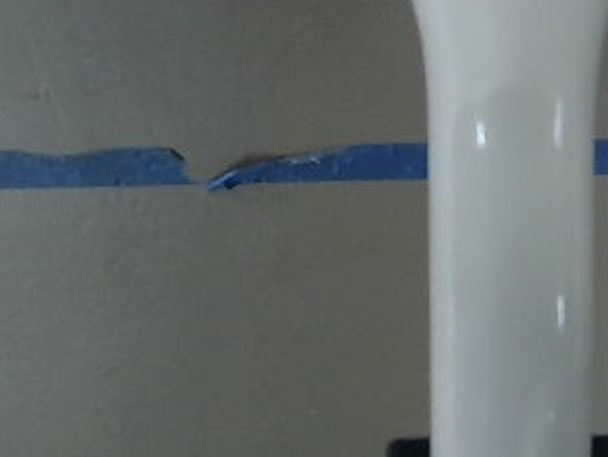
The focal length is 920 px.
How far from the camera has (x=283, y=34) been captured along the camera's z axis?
210 mm

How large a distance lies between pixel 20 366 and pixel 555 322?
0.569 feet

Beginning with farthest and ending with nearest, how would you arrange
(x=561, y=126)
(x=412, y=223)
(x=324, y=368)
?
(x=324, y=368)
(x=412, y=223)
(x=561, y=126)

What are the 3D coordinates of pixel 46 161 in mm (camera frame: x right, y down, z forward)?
(-60, -16, 229)

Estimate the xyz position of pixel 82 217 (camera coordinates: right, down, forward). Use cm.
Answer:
(-5.4, -0.3, 23.6)

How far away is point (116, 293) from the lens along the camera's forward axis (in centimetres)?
24.6

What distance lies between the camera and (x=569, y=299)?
12.5 cm

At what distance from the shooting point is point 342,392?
0.259 m

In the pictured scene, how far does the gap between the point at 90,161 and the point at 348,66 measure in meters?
0.066

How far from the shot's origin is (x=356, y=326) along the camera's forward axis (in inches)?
9.77

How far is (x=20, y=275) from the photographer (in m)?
0.245

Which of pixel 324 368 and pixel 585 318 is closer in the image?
pixel 585 318

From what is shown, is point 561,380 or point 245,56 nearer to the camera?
point 561,380

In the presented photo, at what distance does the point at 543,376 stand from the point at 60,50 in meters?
0.139

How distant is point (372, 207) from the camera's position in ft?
0.755

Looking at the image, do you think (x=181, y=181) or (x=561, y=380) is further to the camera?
(x=181, y=181)

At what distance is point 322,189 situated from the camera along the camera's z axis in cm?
22.9

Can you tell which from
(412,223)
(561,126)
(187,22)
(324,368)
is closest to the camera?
(561,126)

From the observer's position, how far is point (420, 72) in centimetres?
21.2

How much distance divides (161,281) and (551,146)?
0.468 ft

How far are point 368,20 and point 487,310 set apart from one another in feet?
0.331

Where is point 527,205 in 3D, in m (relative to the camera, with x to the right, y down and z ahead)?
(0.030, -0.003, 0.122)

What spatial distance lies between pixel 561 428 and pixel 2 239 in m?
0.158
